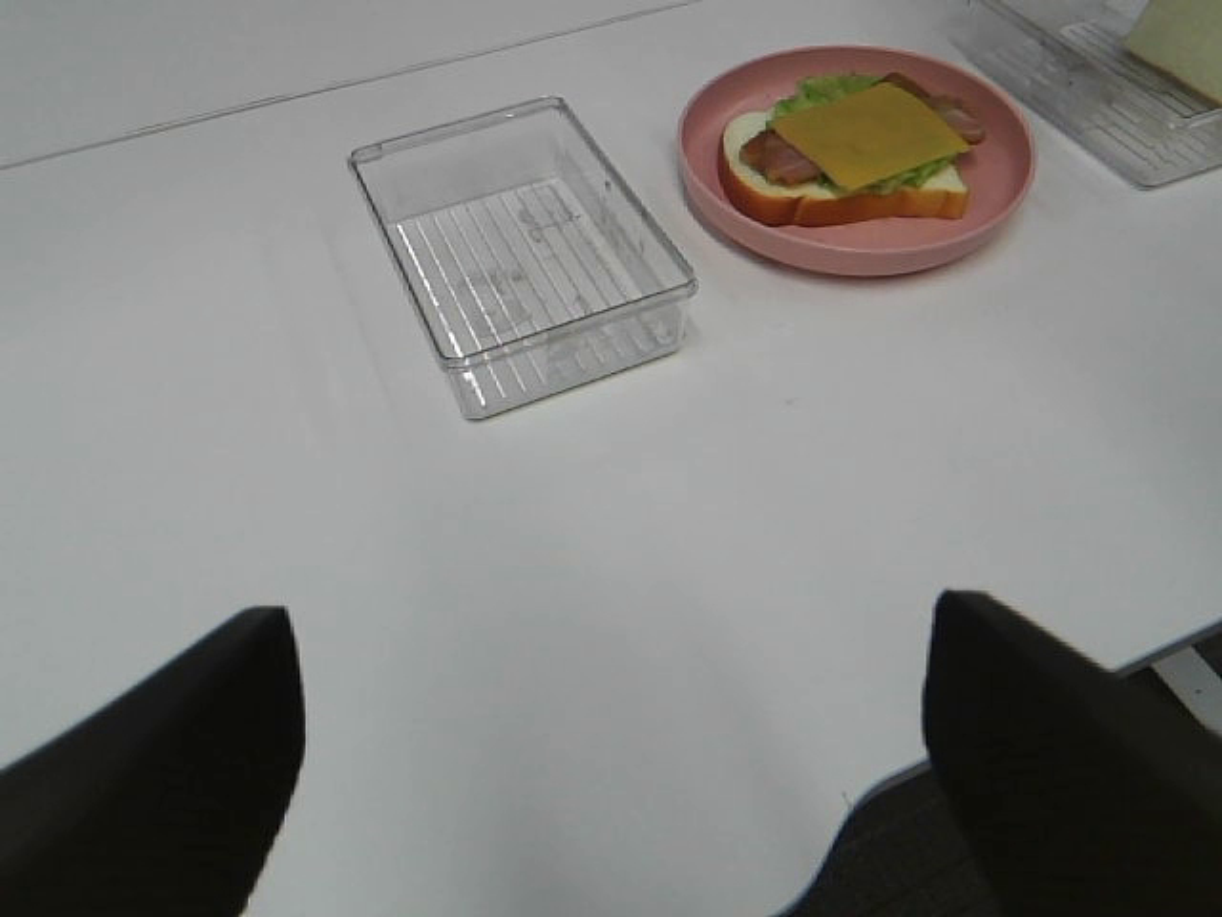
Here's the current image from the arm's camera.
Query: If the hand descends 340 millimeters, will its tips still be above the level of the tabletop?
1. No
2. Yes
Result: 1
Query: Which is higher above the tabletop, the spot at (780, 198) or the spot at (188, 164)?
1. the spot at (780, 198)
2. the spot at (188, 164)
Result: 1
